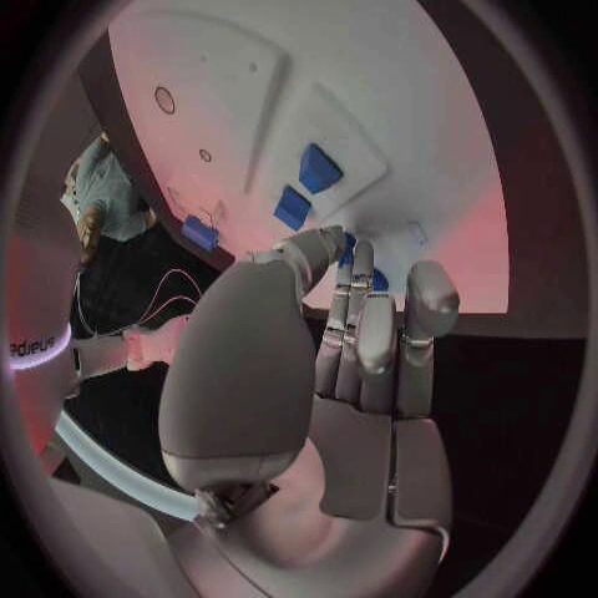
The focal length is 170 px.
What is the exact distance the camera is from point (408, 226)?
101 mm

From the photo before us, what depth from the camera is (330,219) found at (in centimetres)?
13.4

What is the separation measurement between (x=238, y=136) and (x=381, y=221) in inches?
4.34

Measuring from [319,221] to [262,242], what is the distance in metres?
0.122

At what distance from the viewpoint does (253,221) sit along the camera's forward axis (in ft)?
0.619

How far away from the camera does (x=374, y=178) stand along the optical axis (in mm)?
79

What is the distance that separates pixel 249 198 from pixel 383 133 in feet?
0.423

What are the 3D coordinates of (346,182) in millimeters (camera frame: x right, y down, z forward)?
(27, -56, 89)

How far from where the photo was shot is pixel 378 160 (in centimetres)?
7.0

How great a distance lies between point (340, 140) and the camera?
0.070 metres

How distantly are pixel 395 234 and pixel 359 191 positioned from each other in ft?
0.152

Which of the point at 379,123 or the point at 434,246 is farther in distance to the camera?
the point at 434,246

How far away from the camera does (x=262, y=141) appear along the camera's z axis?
0.092m

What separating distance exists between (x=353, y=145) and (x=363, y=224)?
0.197ft

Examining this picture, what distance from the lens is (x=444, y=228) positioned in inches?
3.33

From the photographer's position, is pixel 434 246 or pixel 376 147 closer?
pixel 376 147

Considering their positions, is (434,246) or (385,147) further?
(434,246)

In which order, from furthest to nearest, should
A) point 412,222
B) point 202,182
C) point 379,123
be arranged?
point 202,182 > point 412,222 > point 379,123

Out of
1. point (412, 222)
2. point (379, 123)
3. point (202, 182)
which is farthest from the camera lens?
point (202, 182)

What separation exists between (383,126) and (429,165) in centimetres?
2.9

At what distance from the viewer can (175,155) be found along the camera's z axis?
119 millimetres

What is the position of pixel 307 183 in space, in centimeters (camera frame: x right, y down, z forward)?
(0.3, -4.8, 7.9)

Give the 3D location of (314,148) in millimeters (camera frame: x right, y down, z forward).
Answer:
(7, -65, 77)
